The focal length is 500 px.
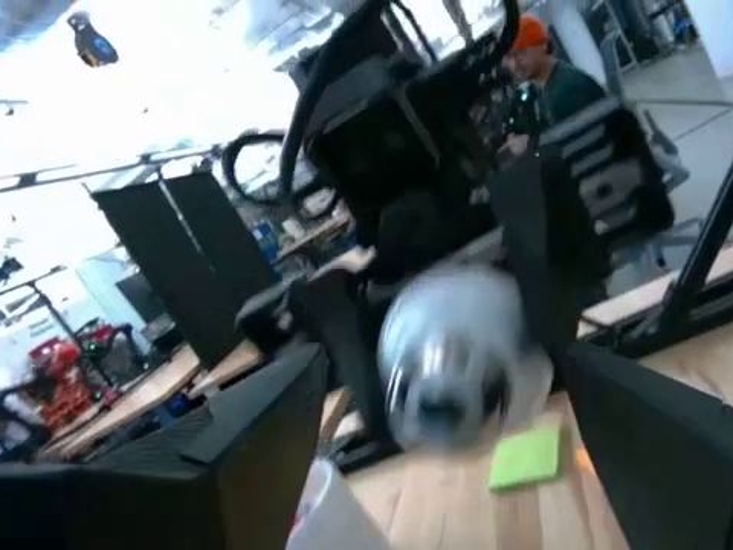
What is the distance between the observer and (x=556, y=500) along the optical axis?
425 mm

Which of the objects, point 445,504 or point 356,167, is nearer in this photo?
point 356,167

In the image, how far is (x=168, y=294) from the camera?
7.467 ft

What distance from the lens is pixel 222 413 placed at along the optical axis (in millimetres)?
73

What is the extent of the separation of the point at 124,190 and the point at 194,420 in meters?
2.519

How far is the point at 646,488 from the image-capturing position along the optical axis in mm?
74

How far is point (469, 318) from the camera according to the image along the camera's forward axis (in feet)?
0.403

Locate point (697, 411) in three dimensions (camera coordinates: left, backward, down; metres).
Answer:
(-0.048, -0.068, 0.020)

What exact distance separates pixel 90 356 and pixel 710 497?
4006mm

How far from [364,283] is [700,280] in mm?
441

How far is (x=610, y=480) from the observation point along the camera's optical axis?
0.085m

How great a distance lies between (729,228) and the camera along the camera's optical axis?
18.10 inches

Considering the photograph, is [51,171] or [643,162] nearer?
[643,162]

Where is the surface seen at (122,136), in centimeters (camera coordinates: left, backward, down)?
(192.4, -408.8, -109.9)

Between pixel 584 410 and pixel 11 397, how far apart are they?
12.351 ft

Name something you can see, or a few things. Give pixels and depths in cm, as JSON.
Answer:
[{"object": "blurred bulb", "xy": [448, 359], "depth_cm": 11.3}]

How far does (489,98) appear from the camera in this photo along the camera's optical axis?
20.6 cm

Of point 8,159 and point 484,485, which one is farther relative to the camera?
point 8,159
